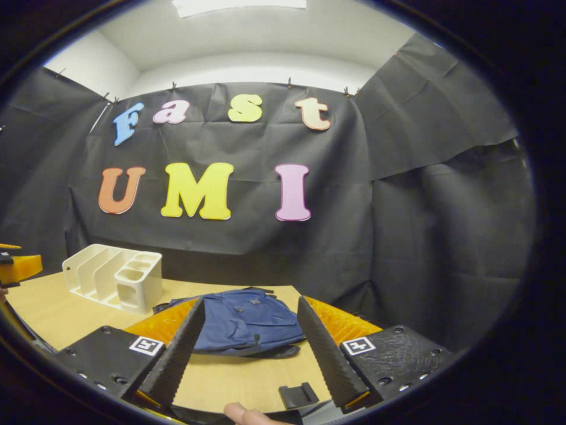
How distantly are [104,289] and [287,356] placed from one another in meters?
0.612

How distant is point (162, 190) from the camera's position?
814 millimetres

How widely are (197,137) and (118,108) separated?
0.886 meters

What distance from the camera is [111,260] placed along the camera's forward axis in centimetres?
45.8

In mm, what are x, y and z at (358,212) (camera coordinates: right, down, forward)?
(352, -9, 857)

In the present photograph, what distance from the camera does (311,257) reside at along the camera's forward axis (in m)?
0.877

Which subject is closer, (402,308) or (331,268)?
(402,308)

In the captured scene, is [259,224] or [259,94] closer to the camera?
[259,224]

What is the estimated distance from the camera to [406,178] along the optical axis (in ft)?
2.213

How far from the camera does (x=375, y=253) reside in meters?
0.800

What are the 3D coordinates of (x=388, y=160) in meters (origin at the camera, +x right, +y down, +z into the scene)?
(0.490, -0.274, 0.767)

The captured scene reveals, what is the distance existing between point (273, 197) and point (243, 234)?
0.748ft

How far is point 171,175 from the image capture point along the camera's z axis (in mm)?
835

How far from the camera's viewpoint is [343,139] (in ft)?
3.063

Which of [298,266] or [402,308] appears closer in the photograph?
[402,308]

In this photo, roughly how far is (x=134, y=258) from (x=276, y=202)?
0.643 meters

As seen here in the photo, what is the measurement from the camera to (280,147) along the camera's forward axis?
37.37 inches

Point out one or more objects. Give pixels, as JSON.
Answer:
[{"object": "cream bookshelf", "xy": [113, 277]}, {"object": "small black clip", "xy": [300, 394]}, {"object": "blue schoolbag", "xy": [246, 323]}]
